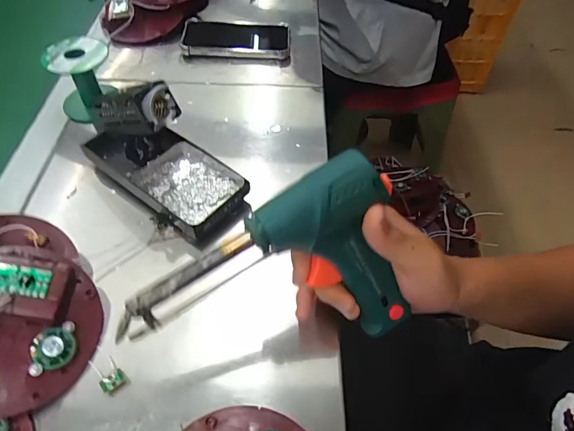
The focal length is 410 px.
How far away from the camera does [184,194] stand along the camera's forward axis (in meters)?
0.396

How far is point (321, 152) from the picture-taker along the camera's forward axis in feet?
2.024

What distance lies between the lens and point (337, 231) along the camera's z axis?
25.9cm

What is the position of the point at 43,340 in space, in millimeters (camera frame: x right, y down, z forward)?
(-176, 90, 295)

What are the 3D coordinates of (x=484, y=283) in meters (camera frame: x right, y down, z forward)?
(0.157, 0.054, 0.325)

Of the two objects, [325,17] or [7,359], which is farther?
[325,17]

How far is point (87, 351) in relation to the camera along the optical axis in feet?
1.015

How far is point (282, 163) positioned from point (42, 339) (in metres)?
0.416

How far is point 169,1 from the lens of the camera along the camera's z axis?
0.586 m

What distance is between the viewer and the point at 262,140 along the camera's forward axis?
59.8cm

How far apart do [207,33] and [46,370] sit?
0.510 m

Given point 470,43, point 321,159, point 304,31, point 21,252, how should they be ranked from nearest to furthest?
point 21,252, point 321,159, point 304,31, point 470,43

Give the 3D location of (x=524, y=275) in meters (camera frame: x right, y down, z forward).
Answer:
(0.198, 0.050, 0.340)

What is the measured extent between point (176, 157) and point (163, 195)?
0.167 feet

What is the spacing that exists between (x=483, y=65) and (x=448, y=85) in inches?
33.29

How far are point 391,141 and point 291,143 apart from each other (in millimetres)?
1068

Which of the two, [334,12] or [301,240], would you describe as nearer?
[301,240]

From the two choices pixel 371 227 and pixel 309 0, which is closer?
pixel 371 227

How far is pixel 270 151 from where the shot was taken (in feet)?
2.015

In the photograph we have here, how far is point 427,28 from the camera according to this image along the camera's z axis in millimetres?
865

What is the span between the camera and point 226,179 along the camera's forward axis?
40.5 cm

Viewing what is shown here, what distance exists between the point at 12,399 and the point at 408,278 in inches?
11.01

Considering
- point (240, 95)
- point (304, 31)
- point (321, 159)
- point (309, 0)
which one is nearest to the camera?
point (240, 95)
